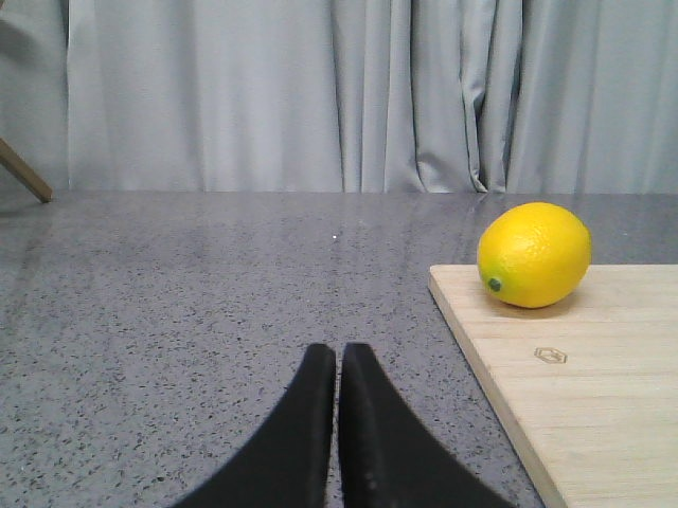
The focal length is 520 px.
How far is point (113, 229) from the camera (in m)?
0.569
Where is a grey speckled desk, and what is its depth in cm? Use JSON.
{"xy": [213, 297], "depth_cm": 40.7}
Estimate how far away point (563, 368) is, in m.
0.287
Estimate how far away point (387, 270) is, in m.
0.466
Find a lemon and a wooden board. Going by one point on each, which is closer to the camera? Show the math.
Lemon: pixel (535, 255), depth: about 32.6 cm
Wooden board: pixel (593, 393), depth: about 26.6 cm
Comparison: 26.6 < 32.6
Closer to the camera: wooden board
